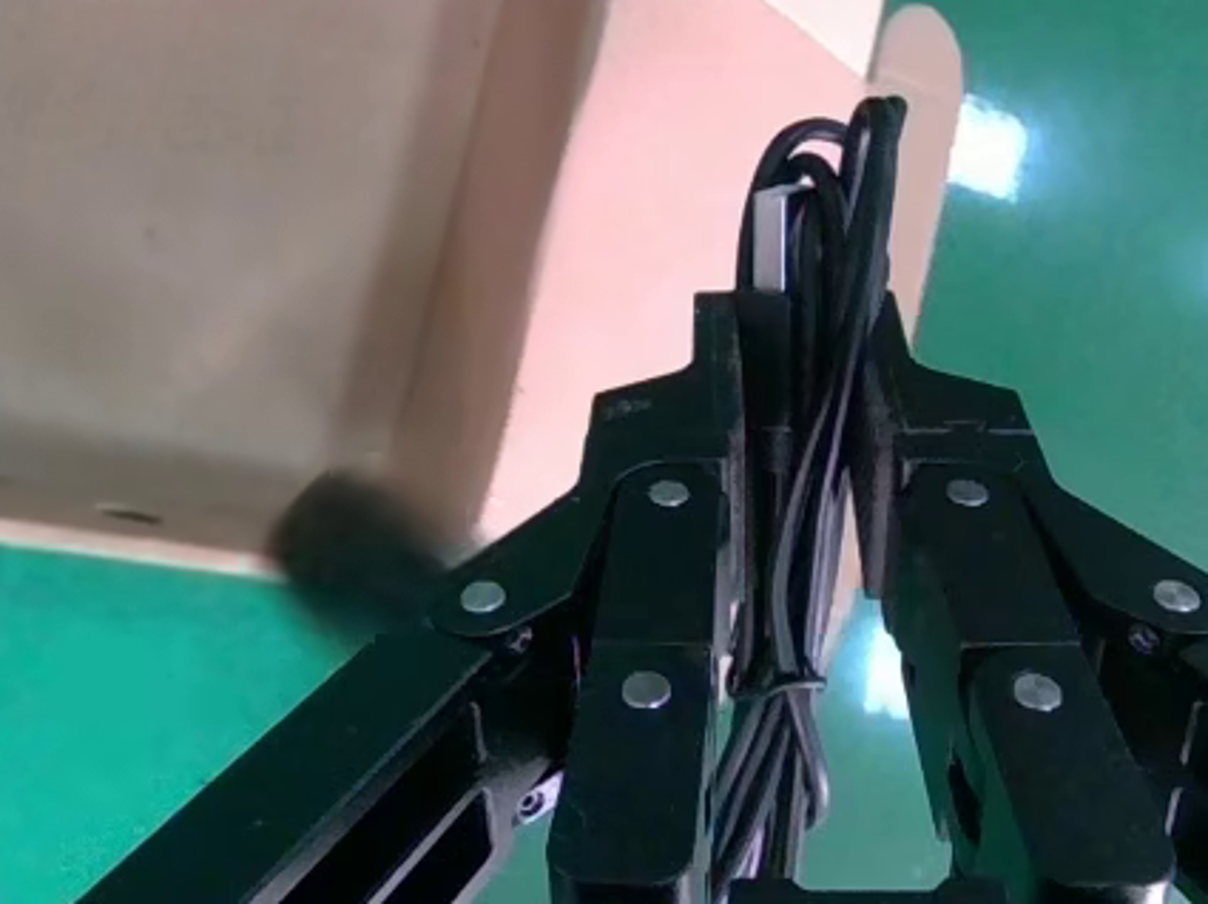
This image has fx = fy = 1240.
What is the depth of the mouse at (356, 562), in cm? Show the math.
True span: about 4.2 cm
Edge pixels: (312, 610), (405, 510)
Apparent span = sqrt((405 - 312)^2 + (610 - 510)^2) = 137 px
Depth = focal length * true span / apparent span = 1240 * 4.2 / 137 = 38.0 cm
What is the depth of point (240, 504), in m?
0.38
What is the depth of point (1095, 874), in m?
0.07
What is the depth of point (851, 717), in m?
0.52
